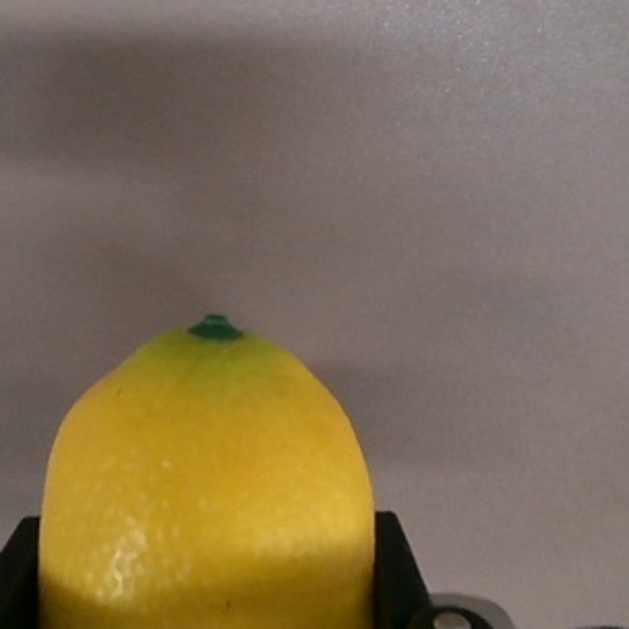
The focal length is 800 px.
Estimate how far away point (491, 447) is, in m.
0.210
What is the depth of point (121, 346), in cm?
20.5
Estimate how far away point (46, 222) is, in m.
0.197
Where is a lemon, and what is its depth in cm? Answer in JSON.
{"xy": [207, 543], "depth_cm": 11.4}
